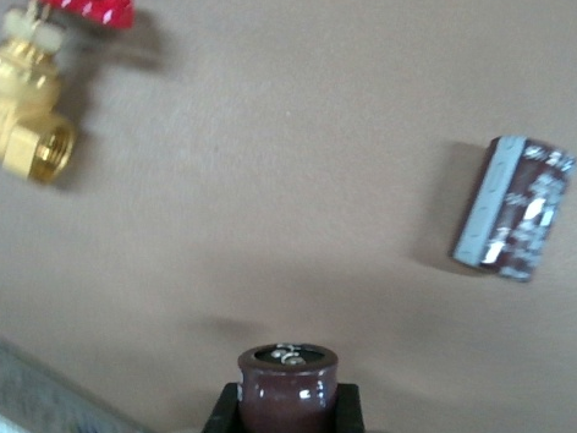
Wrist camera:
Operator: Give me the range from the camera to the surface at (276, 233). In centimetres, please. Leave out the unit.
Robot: 18.4
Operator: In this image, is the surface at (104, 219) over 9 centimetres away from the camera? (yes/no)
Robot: Yes
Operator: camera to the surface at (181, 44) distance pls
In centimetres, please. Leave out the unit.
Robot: 18.3
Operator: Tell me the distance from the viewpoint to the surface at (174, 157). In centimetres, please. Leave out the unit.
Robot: 18.4
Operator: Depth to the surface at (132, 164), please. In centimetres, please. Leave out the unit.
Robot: 18.4
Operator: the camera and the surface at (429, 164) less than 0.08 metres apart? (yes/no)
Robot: No
